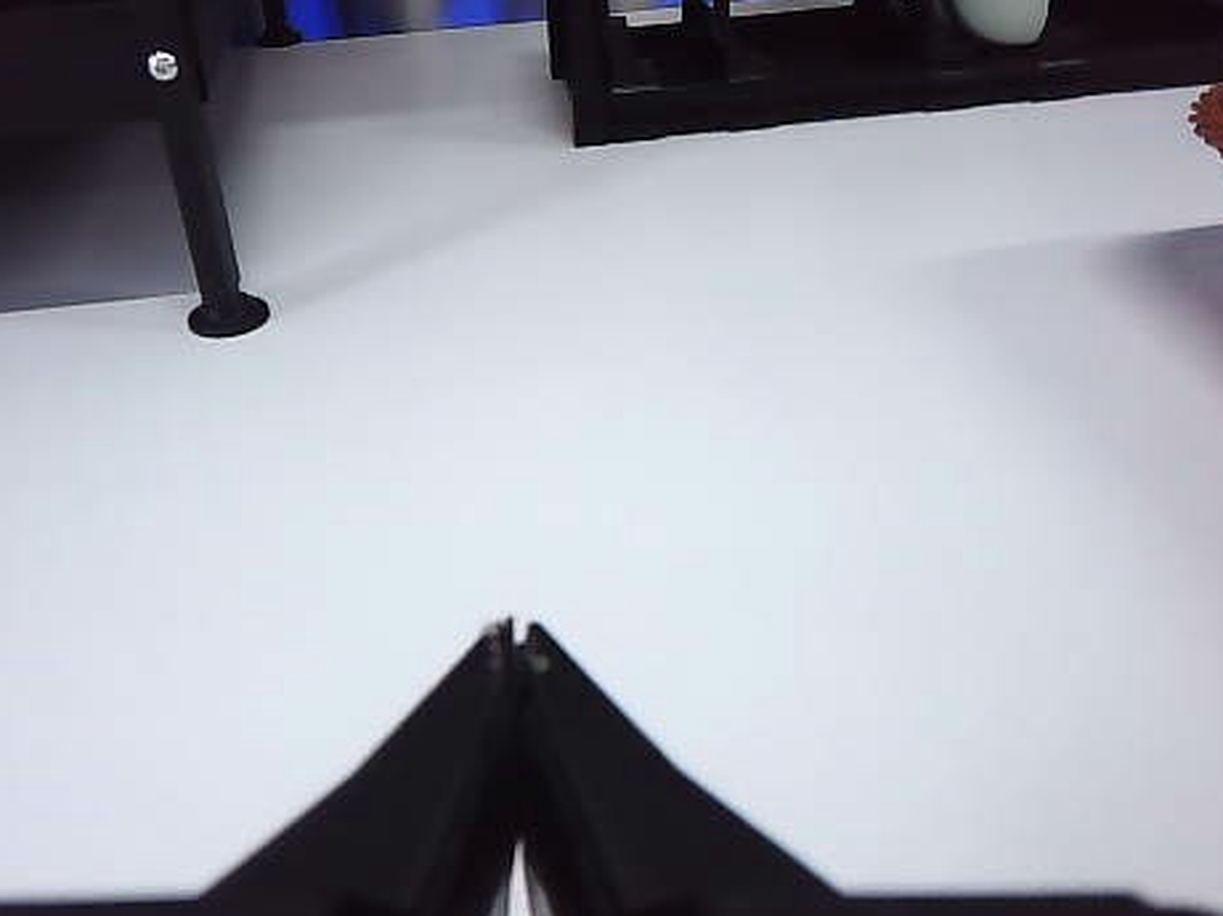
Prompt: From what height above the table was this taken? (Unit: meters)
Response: 0.199

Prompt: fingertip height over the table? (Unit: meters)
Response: 0.104

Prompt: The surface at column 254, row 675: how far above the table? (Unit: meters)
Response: 0.000

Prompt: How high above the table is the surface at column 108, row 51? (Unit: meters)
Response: 0.102

